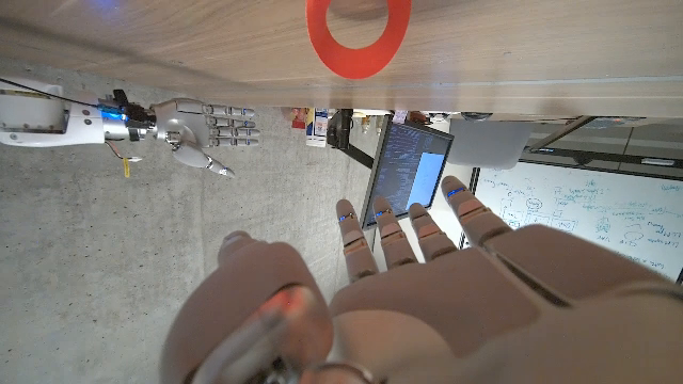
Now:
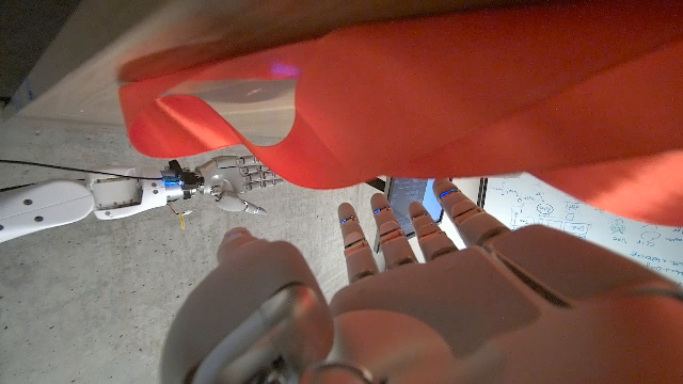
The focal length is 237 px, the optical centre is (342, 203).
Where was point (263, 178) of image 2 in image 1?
[234, 135]
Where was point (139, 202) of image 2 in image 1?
[63, 130]
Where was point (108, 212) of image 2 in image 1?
[14, 136]
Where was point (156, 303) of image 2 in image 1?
[114, 271]
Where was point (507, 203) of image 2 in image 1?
[497, 195]
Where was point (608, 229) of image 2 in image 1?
[594, 227]
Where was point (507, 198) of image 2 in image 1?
[497, 191]
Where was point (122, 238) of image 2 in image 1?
[72, 194]
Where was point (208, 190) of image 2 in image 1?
[163, 135]
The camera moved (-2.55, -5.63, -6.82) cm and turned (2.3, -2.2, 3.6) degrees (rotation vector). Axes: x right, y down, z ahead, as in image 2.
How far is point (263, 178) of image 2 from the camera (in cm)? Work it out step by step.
Same point in image 1: (234, 135)
Lens distortion: small
With the camera's turn undone = (234, 135) rotated by (-2.3, 2.2, -3.6) degrees = (242, 153)
Parallax in y = 153 - 178 = -25 px
Pixels from centre = 153 - 203 = -50 px
Depth = (focal length × move down - pixels from centre × move ahead) / parallax = (237 × (-5.63) - (-50) × (-6.82)) / (-25) = (-1334.31 - 341) / (-25) = -1675.31 / (-25) = 67.0 cm
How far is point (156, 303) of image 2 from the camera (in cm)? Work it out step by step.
Same point in image 1: (114, 271)
Lens distortion: small, but non-square pixels can throw off triangulation
Estimated depth ≈ 90.1 cm
